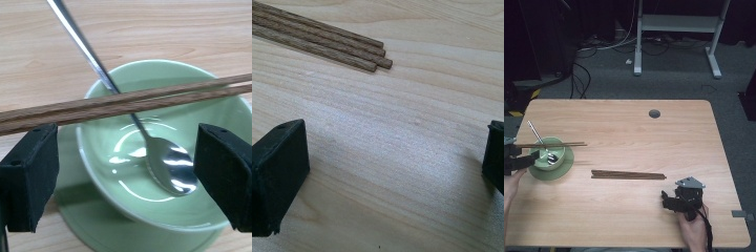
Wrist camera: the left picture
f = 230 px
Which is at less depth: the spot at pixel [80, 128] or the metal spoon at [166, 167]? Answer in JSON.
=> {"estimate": "spot at pixel [80, 128]"}
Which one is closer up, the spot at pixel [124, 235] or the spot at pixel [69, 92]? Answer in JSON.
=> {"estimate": "spot at pixel [124, 235]"}
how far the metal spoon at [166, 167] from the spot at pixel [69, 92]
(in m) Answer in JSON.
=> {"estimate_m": 0.127}
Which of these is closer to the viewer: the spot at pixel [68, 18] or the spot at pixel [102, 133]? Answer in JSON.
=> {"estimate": "spot at pixel [68, 18]"}
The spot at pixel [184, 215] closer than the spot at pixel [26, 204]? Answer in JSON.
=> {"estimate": false}
